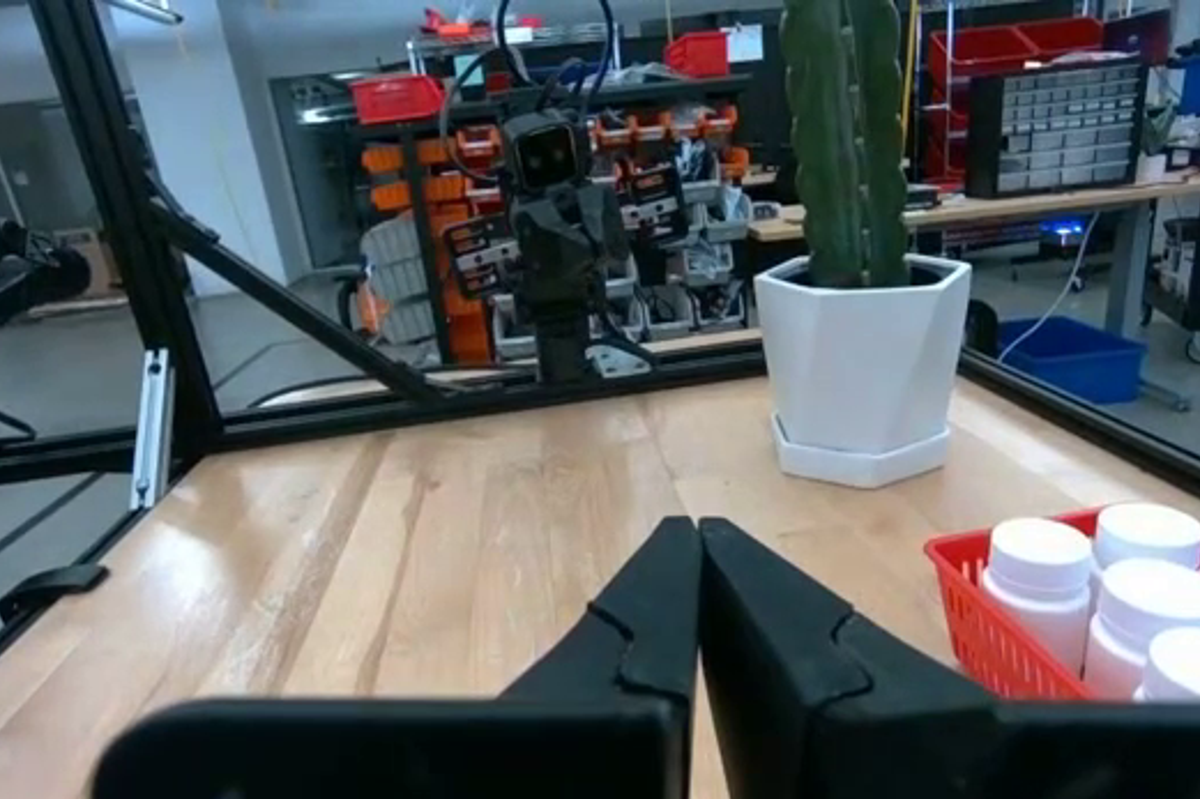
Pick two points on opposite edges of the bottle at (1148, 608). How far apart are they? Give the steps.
Physical size ≈ 5.0 cm
Edge pixels: (1086, 658), (1196, 571)
Size in pixels = √((1196 − 1086)² + (658 − 571)²) = 140 px
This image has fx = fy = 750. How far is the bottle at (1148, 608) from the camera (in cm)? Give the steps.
Depth = focal length × physical size ÷ size in pixels = 750 × 5.0 ÷ 140 = 26.8 cm
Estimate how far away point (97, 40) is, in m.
0.602
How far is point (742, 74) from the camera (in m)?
2.370
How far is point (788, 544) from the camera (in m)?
0.456
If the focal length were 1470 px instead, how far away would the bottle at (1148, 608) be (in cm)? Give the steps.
Depth = focal length × physical size ÷ size in pixels = 1470 × 5.0 ÷ 140 = 52.5 cm
